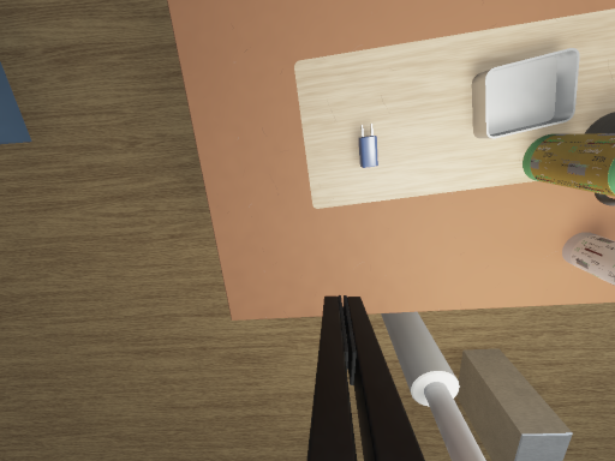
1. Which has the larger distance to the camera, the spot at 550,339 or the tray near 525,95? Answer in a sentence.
Of the spot at 550,339 and the tray near 525,95, the one sitting further away is the spot at 550,339.
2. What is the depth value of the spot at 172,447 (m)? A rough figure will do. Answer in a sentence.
The spot at 172,447 appears at a camera distance of 1.72 metres.
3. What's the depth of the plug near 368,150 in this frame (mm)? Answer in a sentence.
From the viewpoint of this photo, the plug near 368,150 is 363 millimetres away.
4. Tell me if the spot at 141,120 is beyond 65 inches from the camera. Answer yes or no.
no
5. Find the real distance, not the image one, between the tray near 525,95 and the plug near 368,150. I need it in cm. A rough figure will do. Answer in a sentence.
The distance from the tray near 525,95 to the plug near 368,150 is 22 centimetres.
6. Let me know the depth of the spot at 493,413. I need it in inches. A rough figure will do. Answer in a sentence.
Looking through the camera, the spot at 493,413 is about 46 inches away.
